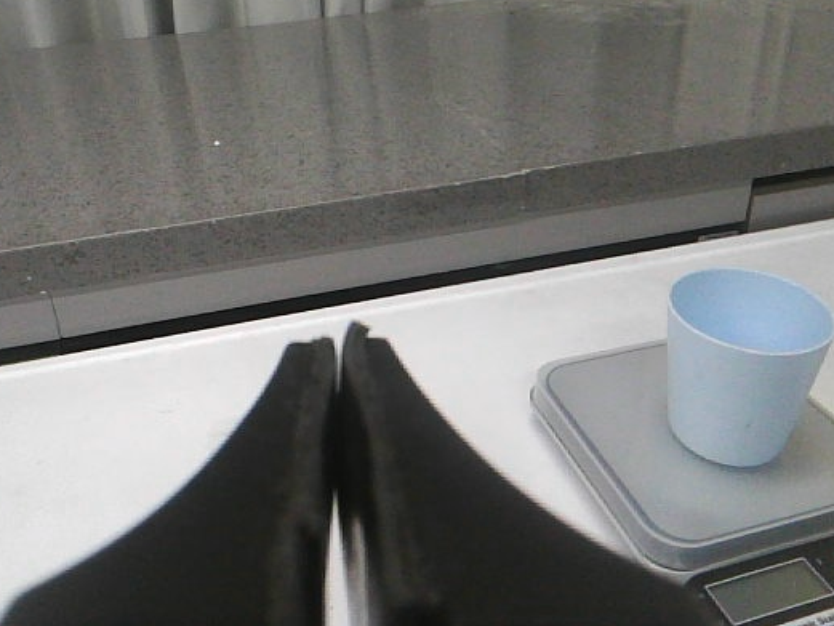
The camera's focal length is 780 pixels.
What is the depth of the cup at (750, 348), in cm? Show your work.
True size ≈ 9.9 cm
Edge pixels: (750, 271), (750, 465)
Size in pixels = 465 - 271 = 194 px
Distance from the camera = focal length × true size / size in pixels = 780 × 9.9 / 194 = 39.8 cm
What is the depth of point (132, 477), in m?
0.483
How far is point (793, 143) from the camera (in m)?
0.659
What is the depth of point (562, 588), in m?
0.061
